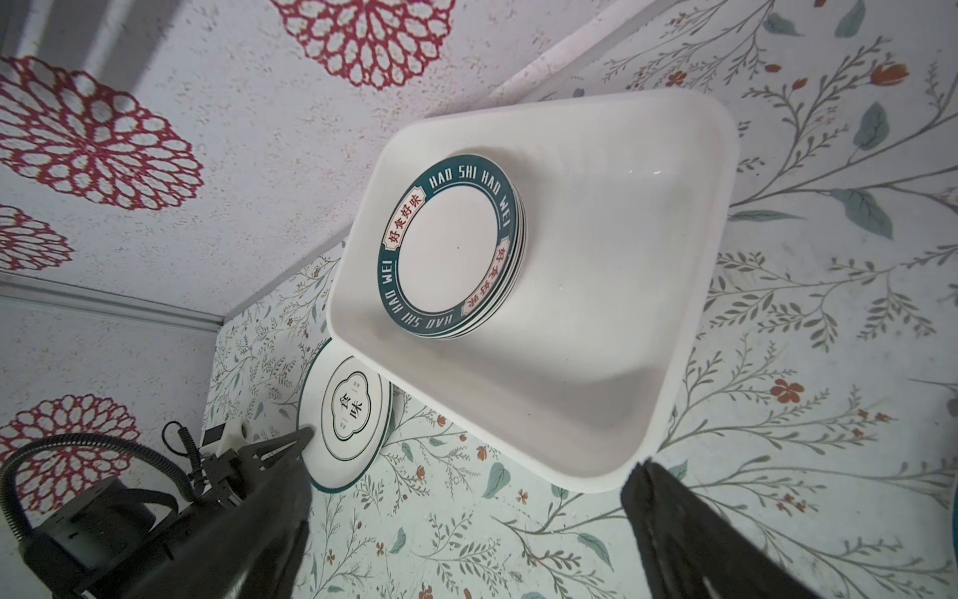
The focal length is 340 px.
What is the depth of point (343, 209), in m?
0.560
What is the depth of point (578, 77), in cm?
35.7
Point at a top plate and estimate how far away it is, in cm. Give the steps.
Location: (447, 248)
Edges: (414, 333), (481, 157)
Size in the image = sqrt((481 - 414)^2 + (333 - 157)^2) = 188 px
Physical size: about 17.8 cm
Distance = focal length * physical size / size in the image = 340 * 17.8 / 188 = 32.2 cm
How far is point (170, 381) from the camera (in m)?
0.702
